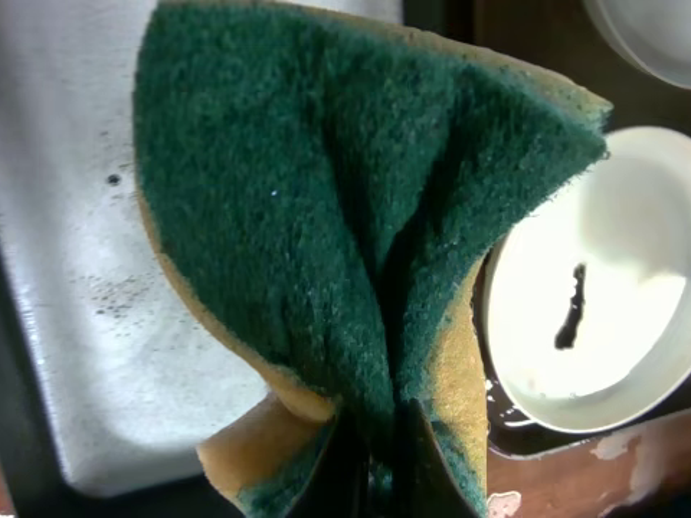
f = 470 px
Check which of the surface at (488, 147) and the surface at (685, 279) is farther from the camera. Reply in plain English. Seen from the camera, of the surface at (488, 147) and the surface at (685, 279) the further one is the surface at (685, 279).
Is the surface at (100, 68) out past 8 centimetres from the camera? Yes
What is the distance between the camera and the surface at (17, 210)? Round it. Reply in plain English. The z-distance from the camera to the surface at (17, 210) is 20 centimetres.
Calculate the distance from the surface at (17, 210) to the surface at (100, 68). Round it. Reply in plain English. The surface at (17, 210) and the surface at (100, 68) sit about 7 centimetres from each other.
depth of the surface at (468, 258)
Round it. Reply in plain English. The scene depth at the surface at (468, 258) is 9 centimetres.
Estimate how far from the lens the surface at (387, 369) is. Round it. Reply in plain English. In this image, the depth of the surface at (387, 369) is roughly 9 centimetres.
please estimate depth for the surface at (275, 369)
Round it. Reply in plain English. In camera coordinates, the surface at (275, 369) has a depth of 9 centimetres.
